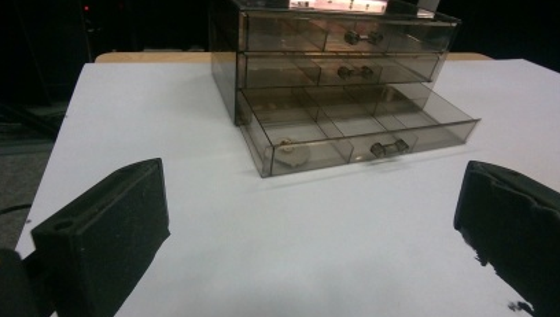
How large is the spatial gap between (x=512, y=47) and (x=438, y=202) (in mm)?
1265

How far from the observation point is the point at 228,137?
10.77 inches

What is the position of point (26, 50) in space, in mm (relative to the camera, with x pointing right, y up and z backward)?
(-970, 415, -1145)

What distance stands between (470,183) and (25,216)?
3.963 ft

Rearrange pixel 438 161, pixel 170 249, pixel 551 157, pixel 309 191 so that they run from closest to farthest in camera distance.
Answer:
pixel 170 249 < pixel 309 191 < pixel 438 161 < pixel 551 157

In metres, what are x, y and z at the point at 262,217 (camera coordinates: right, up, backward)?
(-0.012, -0.040, -0.204)

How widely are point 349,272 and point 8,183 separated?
127.5 centimetres

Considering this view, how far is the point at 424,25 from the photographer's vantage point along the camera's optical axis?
290mm

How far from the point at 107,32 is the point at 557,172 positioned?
1783 millimetres

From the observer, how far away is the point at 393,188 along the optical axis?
0.24 m

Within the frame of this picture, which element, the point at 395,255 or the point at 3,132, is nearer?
the point at 395,255

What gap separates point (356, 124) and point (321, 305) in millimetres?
205

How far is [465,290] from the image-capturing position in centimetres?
17.7

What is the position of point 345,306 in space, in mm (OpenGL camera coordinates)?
(36, -81, -161)

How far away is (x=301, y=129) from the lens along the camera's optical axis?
29.8cm

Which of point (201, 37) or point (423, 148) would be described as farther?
point (201, 37)

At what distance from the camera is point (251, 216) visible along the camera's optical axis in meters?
0.20

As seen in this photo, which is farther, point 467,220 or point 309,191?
point 309,191

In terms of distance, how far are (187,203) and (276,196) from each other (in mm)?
63

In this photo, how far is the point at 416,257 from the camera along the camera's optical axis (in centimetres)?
19.2

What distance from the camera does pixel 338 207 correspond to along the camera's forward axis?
0.22m

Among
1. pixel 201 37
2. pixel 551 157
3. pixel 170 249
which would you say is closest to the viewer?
pixel 170 249

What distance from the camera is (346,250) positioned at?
0.19 metres
